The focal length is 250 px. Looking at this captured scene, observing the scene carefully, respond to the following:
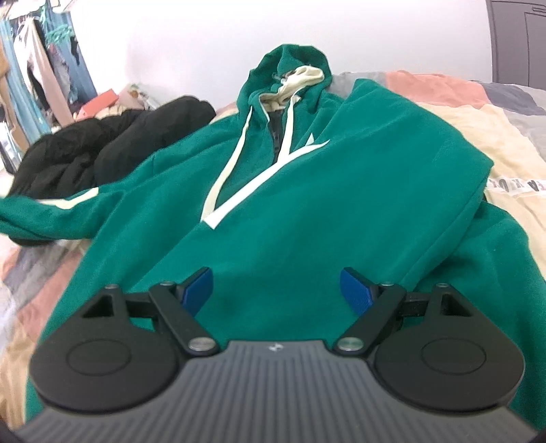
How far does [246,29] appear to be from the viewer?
1257 mm

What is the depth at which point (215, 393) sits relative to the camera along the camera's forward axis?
0.041 m

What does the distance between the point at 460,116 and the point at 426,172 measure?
0.266 meters

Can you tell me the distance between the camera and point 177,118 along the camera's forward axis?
56.4 cm

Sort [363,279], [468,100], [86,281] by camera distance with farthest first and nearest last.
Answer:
[468,100] > [86,281] > [363,279]

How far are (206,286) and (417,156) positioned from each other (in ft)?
0.650

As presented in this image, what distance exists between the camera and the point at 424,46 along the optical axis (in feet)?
3.588

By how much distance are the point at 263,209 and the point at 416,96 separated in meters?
0.391

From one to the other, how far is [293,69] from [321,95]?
0.325ft

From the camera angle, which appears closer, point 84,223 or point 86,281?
point 86,281

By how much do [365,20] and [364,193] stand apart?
1481 mm

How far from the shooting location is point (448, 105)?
1.169 feet

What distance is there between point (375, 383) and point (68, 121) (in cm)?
168.4

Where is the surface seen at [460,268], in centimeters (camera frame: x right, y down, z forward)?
(11.2, 3.4, 12.5)

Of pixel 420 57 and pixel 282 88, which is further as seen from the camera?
pixel 420 57

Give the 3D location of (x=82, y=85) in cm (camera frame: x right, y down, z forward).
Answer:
(-156.7, -102.6, 138.5)

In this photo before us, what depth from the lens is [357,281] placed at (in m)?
0.109

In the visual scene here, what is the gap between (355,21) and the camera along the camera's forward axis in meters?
1.114

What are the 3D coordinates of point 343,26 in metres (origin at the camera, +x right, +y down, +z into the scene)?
(0.381, -1.091, 1.151)

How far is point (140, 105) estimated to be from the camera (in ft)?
5.228

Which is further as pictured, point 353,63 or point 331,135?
point 353,63

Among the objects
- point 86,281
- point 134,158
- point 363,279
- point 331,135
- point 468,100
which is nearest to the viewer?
point 363,279

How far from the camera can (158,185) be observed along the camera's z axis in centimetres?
30.7
